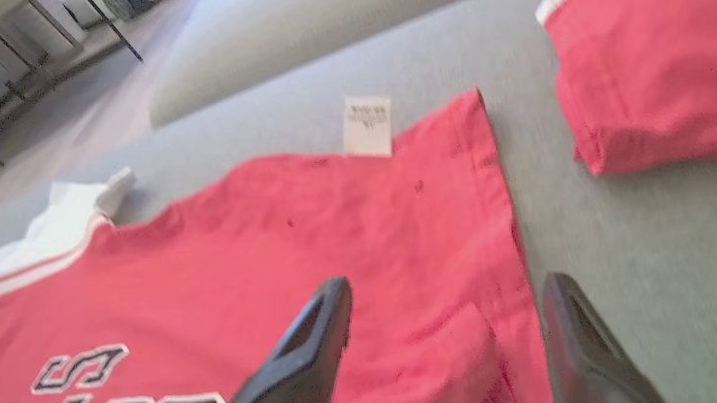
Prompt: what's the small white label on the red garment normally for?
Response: Showing brand, size or care info

Prompt: In this image, which is closer: point (511, 169) or point (556, 226)?
Response: point (556, 226)

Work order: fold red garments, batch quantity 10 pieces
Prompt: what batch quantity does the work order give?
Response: The work order gives a batch quantity of 10 pieces.

Prompt: Which is closer to where the photo was taken from, point (207, 300) or point (606, 74)?
Response: point (606, 74)

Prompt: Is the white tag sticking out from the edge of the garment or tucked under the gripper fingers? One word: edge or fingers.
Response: Edge

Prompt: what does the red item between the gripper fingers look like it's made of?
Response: It looks like it's made of fabric.

